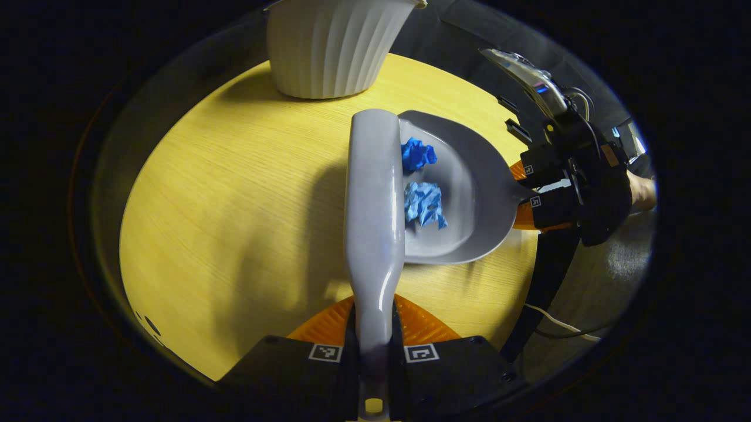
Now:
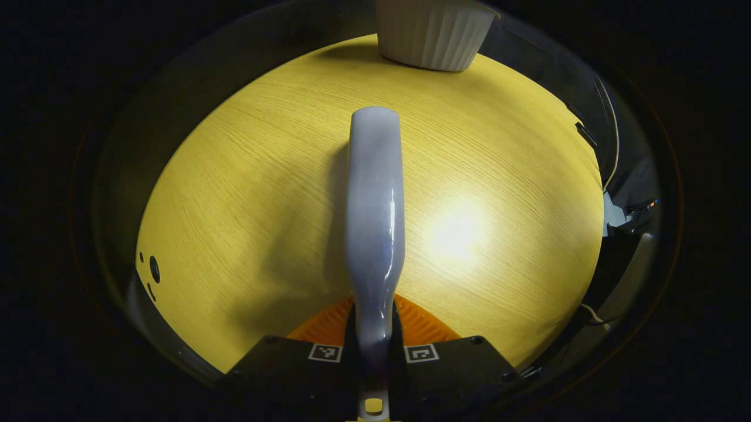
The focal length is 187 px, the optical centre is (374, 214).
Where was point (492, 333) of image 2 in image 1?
hidden
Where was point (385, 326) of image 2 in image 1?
on the gripper
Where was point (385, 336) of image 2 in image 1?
on the gripper
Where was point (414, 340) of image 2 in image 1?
on the gripper
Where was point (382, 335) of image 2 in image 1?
on the gripper
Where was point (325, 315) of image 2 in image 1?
on the gripper
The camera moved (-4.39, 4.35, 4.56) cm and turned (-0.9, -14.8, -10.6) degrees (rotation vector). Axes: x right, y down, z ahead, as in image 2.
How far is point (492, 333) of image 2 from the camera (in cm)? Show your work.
Same point in image 1: hidden, so can't triangulate
Depth by eye ~ 12.9 cm
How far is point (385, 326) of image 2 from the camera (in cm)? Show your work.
Same point in image 1: it moves with the camera, so can't triangulate
Depth by eye ~ 8.4 cm
